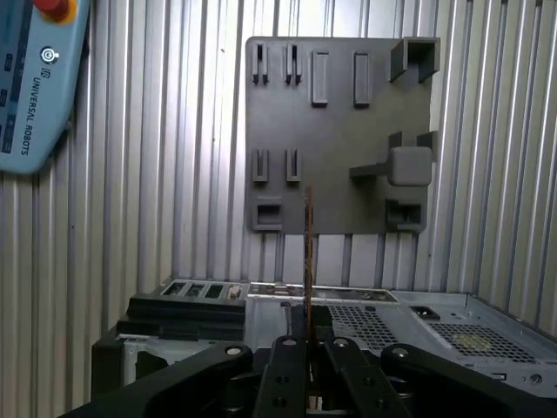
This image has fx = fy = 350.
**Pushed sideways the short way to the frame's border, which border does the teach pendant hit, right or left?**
Left

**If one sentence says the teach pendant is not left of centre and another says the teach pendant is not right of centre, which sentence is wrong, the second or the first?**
The first

